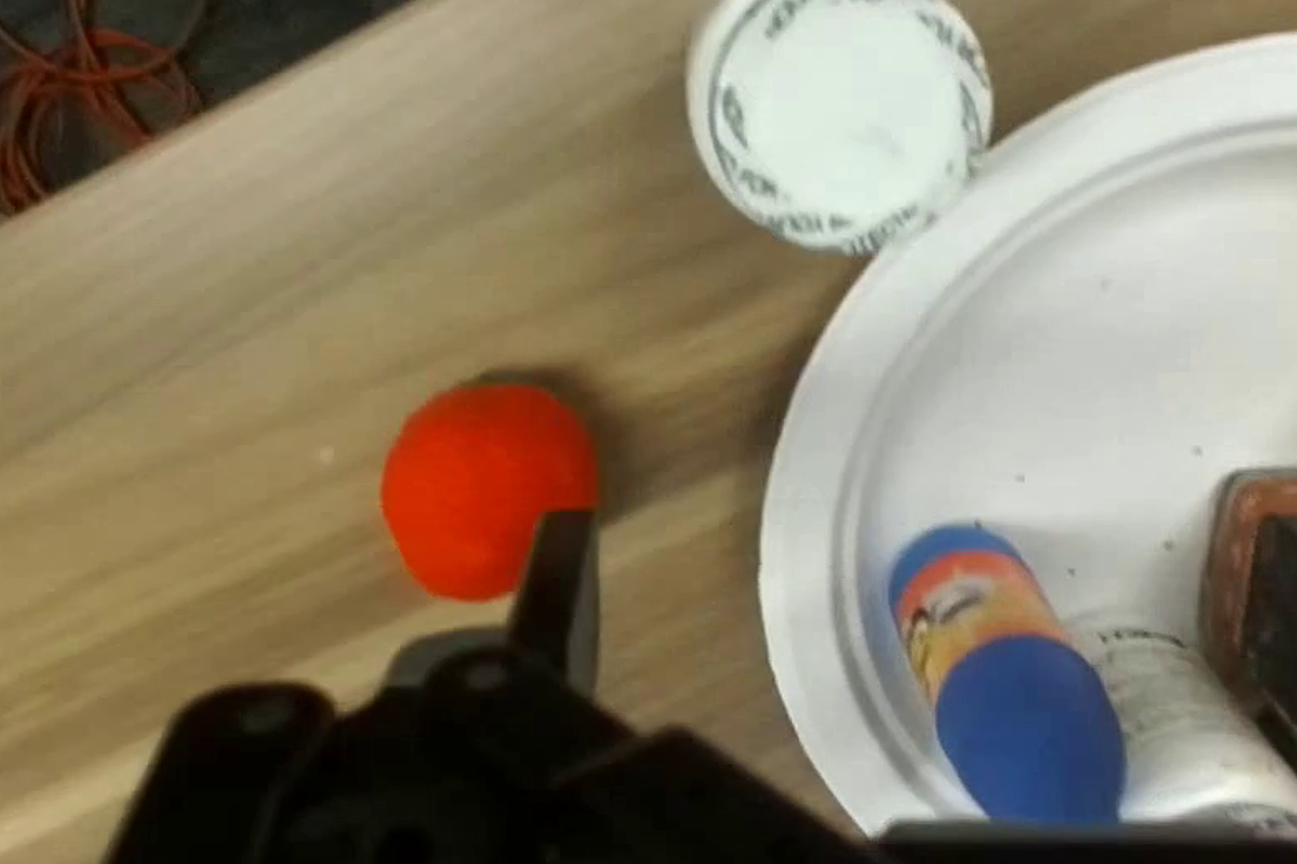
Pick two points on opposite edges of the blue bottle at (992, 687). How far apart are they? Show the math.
True span ≈ 2.9 cm
Edge pixels: (934, 710), (1078, 654)
Apparent span = √((1078 - 934)² + (710 - 654)²) = 155 px
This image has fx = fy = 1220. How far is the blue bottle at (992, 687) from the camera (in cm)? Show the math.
Depth = focal length × true span / apparent span = 1220 × 2.9 / 155 = 22.8 cm
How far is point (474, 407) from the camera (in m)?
0.24
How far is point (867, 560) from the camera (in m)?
0.28
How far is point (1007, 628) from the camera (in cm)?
23.4
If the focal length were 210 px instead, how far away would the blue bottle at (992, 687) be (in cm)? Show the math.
Depth = focal length × true span / apparent span = 210 × 2.9 / 155 = 3.9 cm
